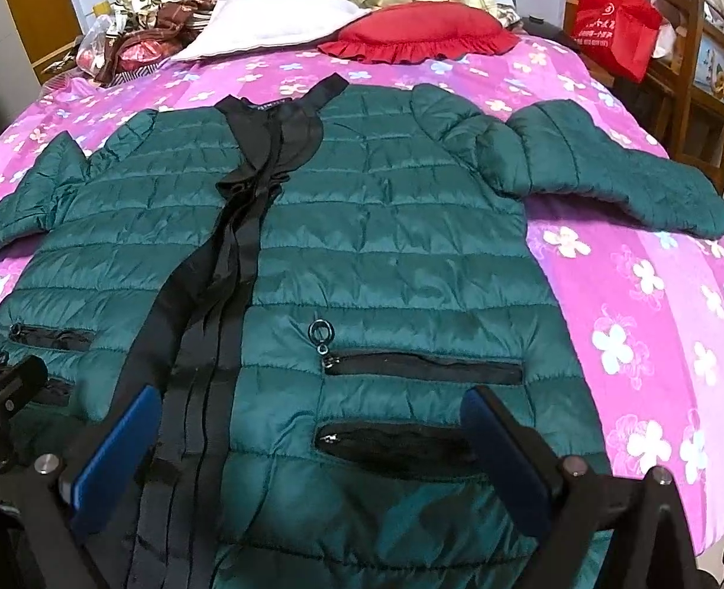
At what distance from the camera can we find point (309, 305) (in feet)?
0.694

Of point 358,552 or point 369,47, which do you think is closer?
point 358,552

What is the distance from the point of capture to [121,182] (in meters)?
0.298

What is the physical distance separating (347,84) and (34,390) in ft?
1.462

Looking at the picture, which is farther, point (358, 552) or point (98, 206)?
point (98, 206)

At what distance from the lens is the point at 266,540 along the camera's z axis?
5.21 inches

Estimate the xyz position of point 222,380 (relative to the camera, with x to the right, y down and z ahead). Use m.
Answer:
(-0.073, 0.046, 0.178)

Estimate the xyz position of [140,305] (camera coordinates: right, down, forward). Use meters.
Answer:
(-0.143, 0.008, 0.205)

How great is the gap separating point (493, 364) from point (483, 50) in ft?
2.208

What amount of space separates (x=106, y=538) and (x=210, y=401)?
9.7cm

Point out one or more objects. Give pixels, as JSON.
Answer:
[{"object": "red bag", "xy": [614, 26]}]

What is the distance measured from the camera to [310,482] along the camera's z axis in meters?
0.148

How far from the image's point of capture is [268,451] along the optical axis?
0.523 feet

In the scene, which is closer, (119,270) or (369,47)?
(119,270)

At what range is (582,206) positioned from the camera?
307mm

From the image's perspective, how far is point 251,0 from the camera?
0.638 meters

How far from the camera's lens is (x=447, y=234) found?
24.7 centimetres

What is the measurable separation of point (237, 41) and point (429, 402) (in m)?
0.763
